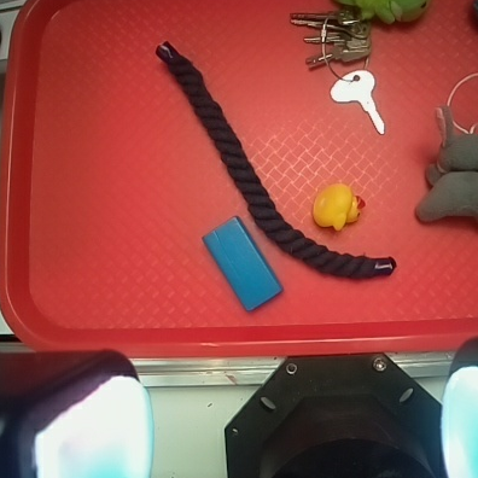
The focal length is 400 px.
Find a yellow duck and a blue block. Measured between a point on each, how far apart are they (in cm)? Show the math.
Yellow duck: pixel (337, 208), depth ≈ 27.7 cm
Blue block: pixel (242, 263), depth ≈ 29.5 cm
Gap in the image plane ≈ 7.9 cm
Depth gap = 29.5 - 27.7 = 1.8 cm
Distance = √(gap in the image plane² + depth gap²) = √(7.9² + 1.8²) = 8.1 cm
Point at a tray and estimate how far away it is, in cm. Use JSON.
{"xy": [100, 117], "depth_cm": 32.3}
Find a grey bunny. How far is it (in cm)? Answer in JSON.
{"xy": [467, 172], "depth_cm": 26.7}
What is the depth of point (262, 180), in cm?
30.7
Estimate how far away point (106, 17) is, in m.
0.330
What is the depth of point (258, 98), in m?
0.314
